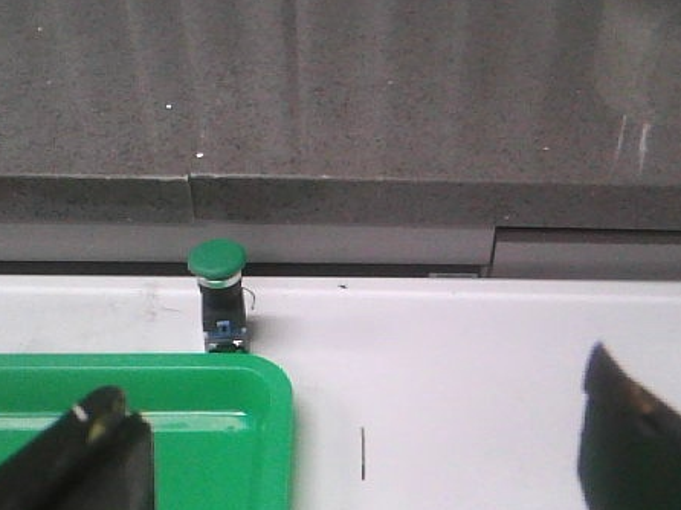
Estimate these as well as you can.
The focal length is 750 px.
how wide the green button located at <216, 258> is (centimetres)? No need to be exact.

The green button located at <216, 258>: about 4 centimetres.

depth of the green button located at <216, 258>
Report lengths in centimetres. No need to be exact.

It's 49 centimetres away.

